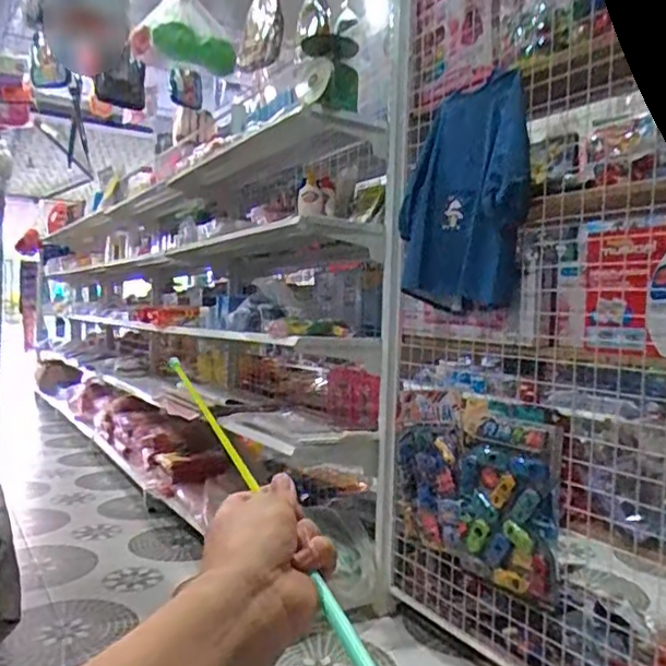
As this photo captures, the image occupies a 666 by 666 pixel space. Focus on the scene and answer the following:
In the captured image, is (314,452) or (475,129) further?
(314,452)

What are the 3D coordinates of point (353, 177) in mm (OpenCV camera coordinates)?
(64, -489, 2030)

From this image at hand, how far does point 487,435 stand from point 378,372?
541mm

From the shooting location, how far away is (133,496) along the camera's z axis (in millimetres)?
2747

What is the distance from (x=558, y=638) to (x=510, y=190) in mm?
938

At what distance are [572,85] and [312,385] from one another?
4.937 feet

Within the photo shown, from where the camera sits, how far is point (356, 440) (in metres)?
1.800

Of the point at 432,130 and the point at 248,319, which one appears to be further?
the point at 248,319

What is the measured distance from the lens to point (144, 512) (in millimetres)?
2552

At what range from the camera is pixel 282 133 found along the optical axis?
6.497ft

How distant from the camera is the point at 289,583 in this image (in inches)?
14.32

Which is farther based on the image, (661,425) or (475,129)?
(475,129)

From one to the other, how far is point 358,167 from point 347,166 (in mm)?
63

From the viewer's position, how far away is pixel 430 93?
1.700 meters

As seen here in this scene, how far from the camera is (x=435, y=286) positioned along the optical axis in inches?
63.07

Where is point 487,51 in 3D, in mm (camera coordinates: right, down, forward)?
(367, -667, 1532)

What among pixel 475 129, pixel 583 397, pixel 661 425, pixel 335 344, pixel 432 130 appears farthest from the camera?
pixel 335 344

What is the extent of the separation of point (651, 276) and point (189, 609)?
1.083 meters

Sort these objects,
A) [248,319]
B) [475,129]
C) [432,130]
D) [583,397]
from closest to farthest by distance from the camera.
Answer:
[583,397] < [475,129] < [432,130] < [248,319]

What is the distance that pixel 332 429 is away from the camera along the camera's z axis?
1812 mm

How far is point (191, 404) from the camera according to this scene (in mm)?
2328

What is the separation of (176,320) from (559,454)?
5.673ft

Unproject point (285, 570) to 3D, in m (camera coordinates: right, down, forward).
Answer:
(-0.027, 0.137, 0.372)
